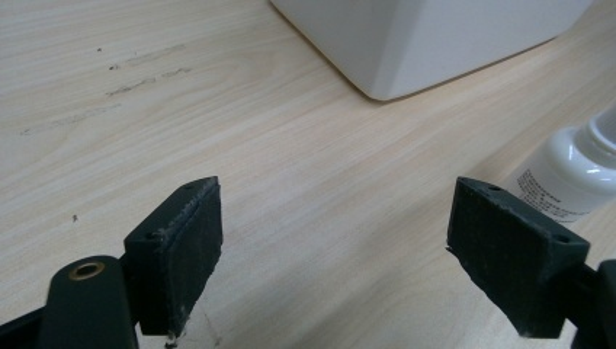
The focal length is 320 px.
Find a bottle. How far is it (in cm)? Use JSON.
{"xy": [574, 170], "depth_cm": 11.2}
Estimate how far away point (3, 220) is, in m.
0.138
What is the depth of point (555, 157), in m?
0.117
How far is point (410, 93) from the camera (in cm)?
20.7
